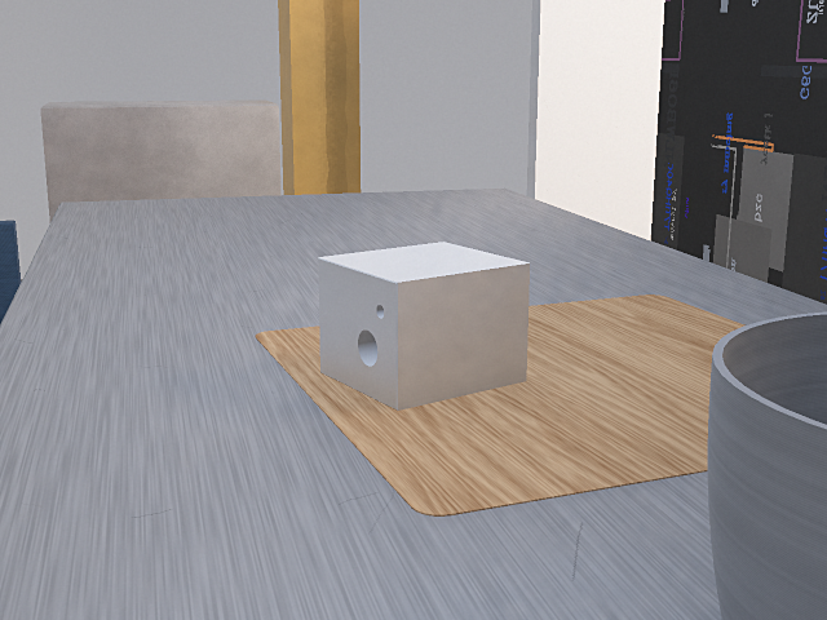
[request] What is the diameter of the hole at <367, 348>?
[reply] ~1.8 centimeters
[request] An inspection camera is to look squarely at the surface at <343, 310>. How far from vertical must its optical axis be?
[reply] ~90 degrees
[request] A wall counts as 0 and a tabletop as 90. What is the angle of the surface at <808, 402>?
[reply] ~3 degrees
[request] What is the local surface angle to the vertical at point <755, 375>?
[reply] ~1 degree
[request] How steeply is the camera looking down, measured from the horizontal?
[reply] ~14 degrees
